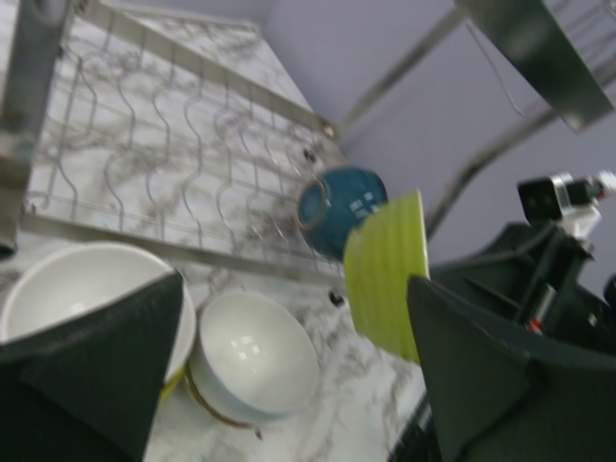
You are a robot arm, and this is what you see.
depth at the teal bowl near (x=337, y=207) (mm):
422
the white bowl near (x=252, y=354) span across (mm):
111
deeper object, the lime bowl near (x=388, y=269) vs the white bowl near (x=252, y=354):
white bowl
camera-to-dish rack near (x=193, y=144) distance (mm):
505
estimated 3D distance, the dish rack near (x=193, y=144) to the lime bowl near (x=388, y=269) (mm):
386
